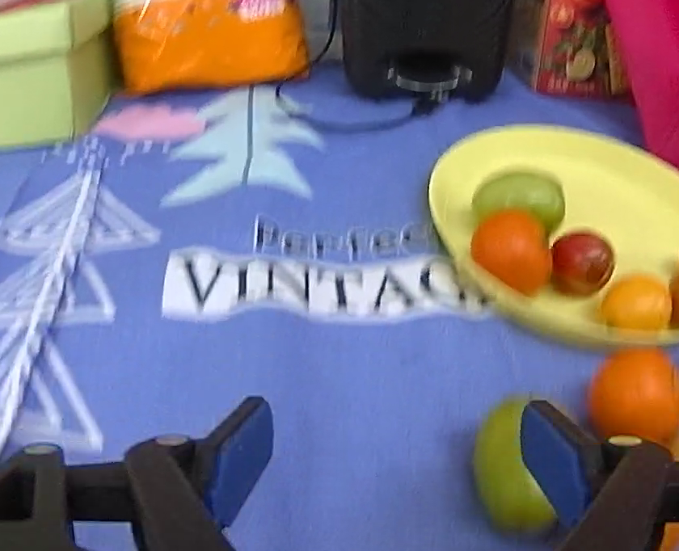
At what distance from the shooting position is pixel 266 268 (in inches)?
11.11

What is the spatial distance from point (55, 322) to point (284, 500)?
0.133 meters

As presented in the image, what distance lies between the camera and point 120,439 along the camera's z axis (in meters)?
0.205

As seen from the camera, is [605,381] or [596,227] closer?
[605,381]

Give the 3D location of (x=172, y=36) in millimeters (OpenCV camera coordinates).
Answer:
(-126, -174, 409)

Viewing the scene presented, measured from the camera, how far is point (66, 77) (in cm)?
35.2

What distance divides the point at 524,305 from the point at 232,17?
306 mm

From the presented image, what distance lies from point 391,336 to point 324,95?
24.9 centimetres

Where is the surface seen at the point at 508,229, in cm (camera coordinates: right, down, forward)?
(7.6, -2.1, 26.4)

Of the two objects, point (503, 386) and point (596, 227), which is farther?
point (596, 227)

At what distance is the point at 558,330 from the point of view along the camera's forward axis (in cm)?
25.3

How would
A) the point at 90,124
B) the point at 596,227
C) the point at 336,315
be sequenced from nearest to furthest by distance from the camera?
the point at 336,315 < the point at 596,227 < the point at 90,124

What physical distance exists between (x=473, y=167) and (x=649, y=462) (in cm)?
28.2

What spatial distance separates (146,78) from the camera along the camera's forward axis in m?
0.419

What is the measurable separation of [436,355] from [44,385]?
164mm

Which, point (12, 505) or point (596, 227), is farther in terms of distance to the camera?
point (596, 227)

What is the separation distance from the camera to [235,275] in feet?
0.907

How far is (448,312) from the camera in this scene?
0.886ft

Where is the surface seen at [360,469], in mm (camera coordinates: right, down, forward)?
(6, 68, 203)

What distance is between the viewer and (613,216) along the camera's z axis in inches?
13.18

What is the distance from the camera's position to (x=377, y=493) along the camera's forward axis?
0.644 ft

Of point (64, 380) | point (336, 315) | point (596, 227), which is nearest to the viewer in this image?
point (64, 380)

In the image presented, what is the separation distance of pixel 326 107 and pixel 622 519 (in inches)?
15.29
